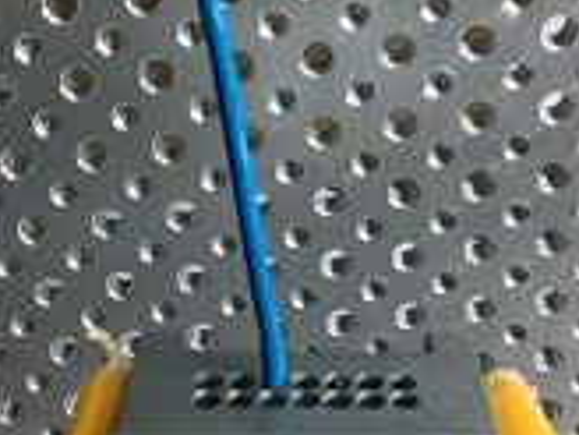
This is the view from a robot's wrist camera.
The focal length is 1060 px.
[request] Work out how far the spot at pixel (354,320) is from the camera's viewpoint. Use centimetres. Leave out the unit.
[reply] 30.0
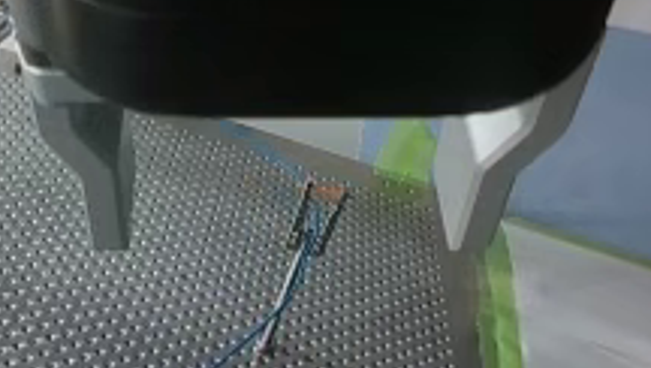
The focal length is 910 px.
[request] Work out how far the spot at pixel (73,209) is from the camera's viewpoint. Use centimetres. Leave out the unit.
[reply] 84.5
